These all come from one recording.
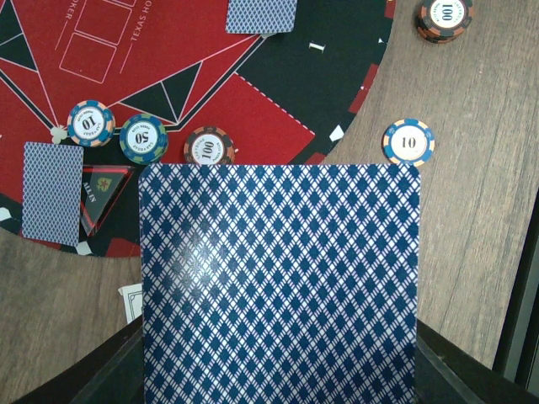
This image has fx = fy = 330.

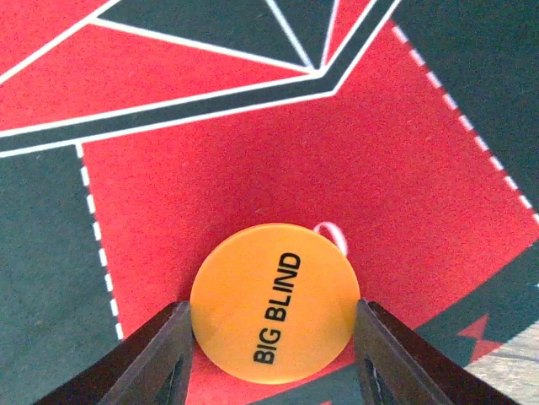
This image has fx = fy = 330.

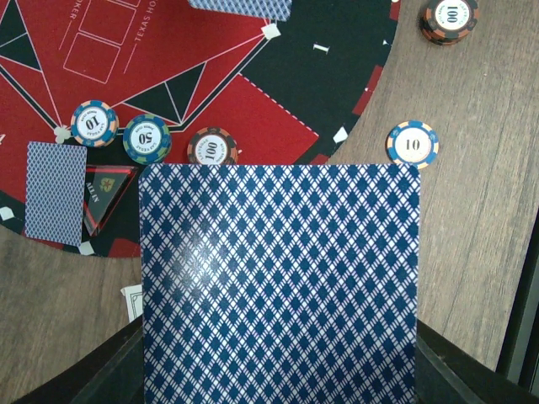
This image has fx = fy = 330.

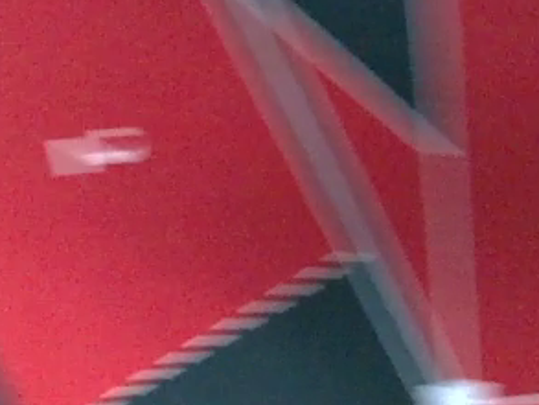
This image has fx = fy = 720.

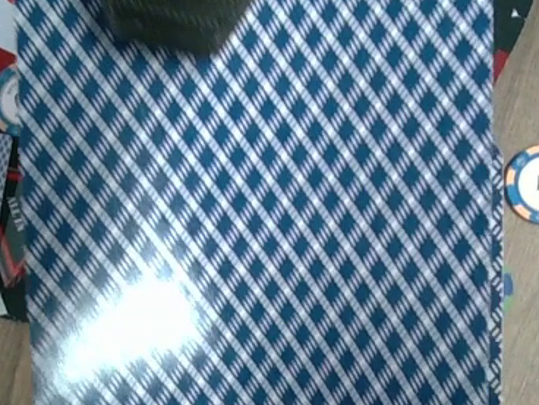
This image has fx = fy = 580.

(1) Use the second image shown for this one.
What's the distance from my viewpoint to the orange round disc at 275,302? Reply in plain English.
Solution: Somewhere near 0.087 m.
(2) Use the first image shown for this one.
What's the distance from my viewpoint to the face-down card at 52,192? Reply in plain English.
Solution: Estimated at 0.282 m.
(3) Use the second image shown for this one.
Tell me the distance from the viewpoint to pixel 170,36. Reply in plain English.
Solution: Looks like 0.083 m.
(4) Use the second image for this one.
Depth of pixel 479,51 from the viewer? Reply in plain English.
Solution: 0.088 m, roughly.
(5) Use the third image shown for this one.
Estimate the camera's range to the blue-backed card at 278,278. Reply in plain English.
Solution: The depth is 0.072 m.
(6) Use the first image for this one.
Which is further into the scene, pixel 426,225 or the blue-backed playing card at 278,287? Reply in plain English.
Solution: The more distant is pixel 426,225.
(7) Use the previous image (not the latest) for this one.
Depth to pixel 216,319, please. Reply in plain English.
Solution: Depth: 0.167 m.
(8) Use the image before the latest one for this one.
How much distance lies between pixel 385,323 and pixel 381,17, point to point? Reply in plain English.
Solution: I get 0.071 m.
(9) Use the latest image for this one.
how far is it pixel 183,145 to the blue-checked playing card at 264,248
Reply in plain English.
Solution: Straight line: 0.016 m.
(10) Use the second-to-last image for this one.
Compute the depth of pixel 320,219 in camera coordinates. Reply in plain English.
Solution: About 0.170 m.
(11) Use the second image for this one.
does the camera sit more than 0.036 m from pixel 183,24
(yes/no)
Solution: yes
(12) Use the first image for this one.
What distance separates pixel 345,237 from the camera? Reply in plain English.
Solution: Roughly 0.070 m from the viewpoint.
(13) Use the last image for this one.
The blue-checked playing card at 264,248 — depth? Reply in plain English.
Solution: That's 0.072 m.
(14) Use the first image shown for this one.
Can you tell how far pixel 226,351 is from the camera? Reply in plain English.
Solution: Pixel 226,351 sits about 0.073 m away.
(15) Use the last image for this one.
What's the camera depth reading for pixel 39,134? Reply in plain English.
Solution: 0.073 m or so.
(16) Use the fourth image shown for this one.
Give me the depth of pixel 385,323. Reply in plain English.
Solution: It's 0.172 m away.
